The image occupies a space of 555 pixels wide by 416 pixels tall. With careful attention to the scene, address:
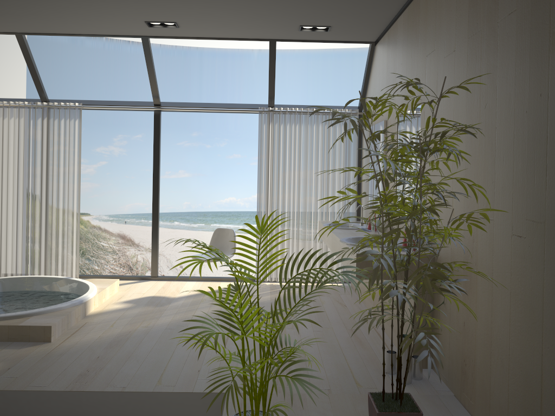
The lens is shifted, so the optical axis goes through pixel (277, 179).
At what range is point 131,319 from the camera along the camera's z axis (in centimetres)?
422

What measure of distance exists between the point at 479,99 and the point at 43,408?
9.97 ft

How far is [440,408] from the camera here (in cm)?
269

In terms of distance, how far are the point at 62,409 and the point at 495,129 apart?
2.87 metres

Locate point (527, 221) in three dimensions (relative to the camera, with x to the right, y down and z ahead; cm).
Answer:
(109, 19, 210)

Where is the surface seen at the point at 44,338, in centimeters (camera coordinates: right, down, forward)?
(-175, 120, 361)

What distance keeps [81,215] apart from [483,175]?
14183 millimetres

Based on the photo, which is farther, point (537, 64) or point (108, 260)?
point (108, 260)

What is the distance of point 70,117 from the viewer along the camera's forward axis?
18.5 feet

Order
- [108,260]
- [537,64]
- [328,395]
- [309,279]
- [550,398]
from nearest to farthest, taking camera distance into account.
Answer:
[550,398] → [537,64] → [328,395] → [309,279] → [108,260]

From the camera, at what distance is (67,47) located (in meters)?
14.4

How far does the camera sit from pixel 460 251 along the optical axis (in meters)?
2.81

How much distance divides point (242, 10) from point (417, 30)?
1.53 metres

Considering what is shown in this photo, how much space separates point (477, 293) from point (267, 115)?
3643 millimetres

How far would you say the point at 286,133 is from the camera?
5.68 metres

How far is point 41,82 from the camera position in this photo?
558 cm

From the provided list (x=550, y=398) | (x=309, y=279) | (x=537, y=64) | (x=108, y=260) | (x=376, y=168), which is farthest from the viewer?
(x=108, y=260)

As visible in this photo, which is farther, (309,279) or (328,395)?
(309,279)

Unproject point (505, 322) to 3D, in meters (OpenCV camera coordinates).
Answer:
(1.08, 0.68, 2.27)

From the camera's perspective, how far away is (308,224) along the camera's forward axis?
5.73 metres

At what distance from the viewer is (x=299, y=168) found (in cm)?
572

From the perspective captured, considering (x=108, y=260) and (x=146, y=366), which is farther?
(x=108, y=260)

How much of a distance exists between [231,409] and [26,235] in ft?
13.6
